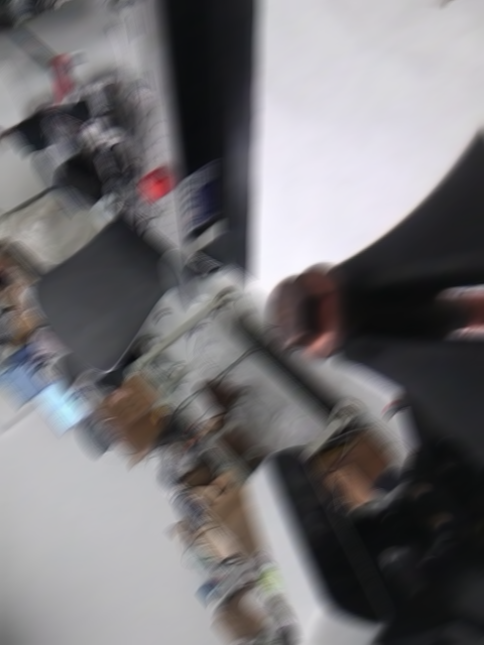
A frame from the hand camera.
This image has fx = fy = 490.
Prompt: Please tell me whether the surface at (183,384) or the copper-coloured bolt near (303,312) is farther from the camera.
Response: surface at (183,384)

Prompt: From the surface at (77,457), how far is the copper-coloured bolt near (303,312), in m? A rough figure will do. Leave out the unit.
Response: 3.3

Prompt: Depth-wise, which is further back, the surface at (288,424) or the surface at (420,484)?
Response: surface at (288,424)

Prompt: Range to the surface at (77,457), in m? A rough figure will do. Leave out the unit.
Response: 3.1

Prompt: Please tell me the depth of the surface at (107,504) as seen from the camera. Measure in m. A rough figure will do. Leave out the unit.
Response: 3.0

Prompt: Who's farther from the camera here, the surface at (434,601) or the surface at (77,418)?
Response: surface at (77,418)

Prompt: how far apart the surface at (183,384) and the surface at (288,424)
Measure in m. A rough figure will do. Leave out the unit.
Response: 1.0

